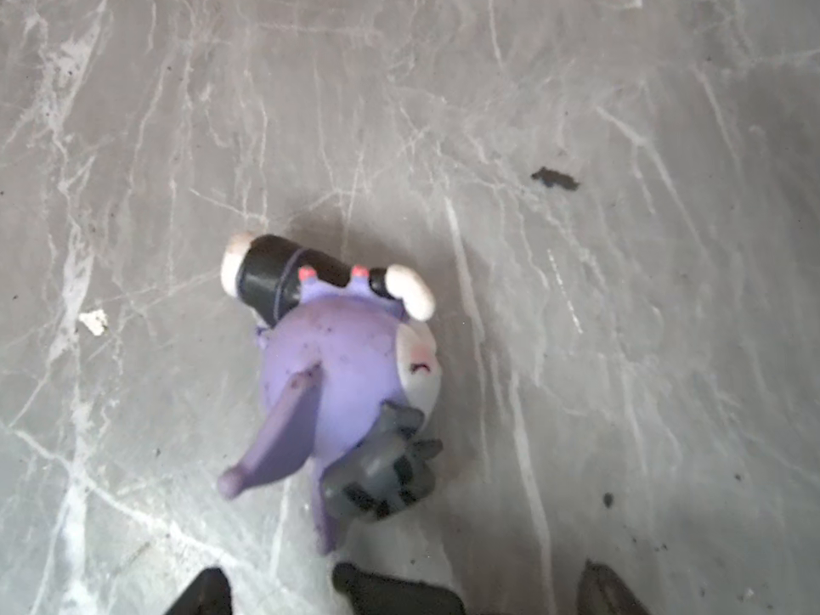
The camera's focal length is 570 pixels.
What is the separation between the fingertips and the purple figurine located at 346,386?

33 mm

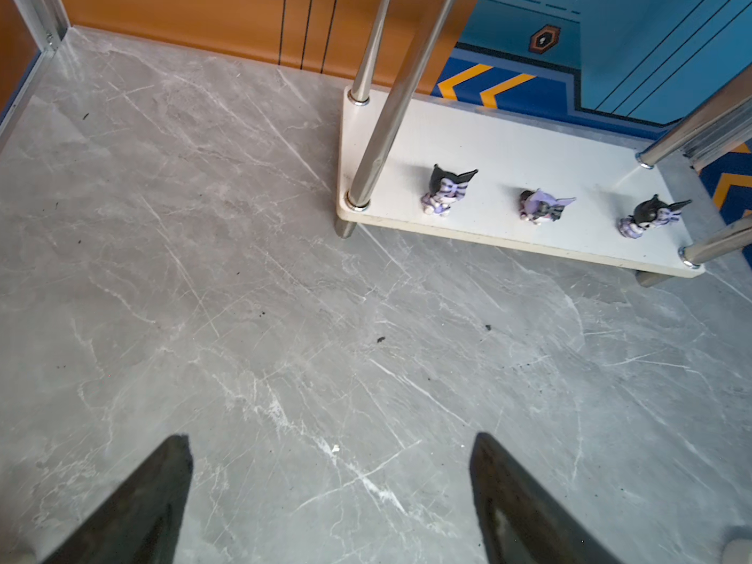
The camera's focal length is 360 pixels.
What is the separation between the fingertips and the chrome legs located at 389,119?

263 mm

